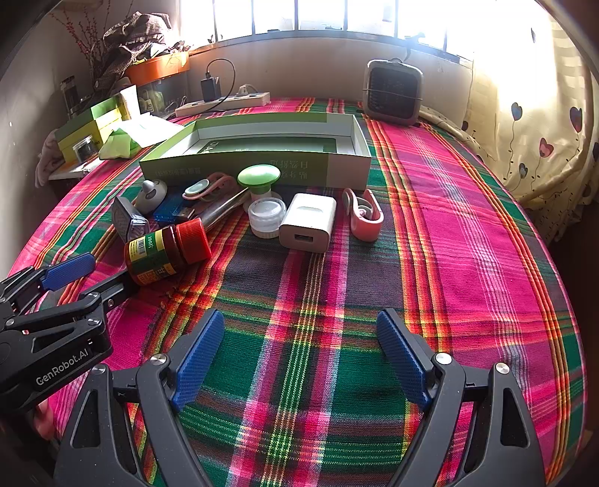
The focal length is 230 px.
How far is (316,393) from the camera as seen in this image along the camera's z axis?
9.5 centimetres

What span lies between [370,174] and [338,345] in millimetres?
186

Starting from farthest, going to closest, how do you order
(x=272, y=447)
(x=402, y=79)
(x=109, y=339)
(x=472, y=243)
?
(x=402, y=79), (x=472, y=243), (x=109, y=339), (x=272, y=447)

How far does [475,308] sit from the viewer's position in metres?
0.119

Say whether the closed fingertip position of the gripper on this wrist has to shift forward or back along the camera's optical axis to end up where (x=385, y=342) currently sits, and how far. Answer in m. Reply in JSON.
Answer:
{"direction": "back", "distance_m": 0.029}

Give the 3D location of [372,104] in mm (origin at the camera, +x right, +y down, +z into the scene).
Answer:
(148, -294, 376)

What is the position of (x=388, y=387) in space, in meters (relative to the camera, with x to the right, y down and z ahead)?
(0.045, 0.068, 0.094)

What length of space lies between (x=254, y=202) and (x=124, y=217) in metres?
0.113

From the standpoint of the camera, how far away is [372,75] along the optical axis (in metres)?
0.335

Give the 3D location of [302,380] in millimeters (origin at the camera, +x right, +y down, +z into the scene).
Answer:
(2, 62, 100)

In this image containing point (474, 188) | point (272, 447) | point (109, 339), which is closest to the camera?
point (272, 447)

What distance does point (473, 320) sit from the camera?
113mm

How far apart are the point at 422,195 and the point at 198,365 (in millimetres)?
233

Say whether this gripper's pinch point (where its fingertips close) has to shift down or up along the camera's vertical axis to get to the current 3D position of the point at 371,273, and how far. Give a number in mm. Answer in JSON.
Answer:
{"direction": "up", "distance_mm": 22}

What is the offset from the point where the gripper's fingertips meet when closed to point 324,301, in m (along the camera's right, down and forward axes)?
(0.014, -0.008, 0.001)

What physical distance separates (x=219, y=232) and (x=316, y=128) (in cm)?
22.2

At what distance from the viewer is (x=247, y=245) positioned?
6.33 inches

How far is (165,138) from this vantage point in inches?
13.61

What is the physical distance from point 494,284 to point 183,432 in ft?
0.672

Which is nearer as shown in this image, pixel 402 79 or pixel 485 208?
pixel 485 208

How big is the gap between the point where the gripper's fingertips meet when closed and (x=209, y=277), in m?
0.063

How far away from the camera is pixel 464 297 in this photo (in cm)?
12.5

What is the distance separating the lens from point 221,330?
0.363ft

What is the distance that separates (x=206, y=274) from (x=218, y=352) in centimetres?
5.6

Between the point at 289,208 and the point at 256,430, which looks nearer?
the point at 256,430

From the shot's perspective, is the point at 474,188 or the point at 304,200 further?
the point at 474,188

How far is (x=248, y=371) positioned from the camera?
102 millimetres
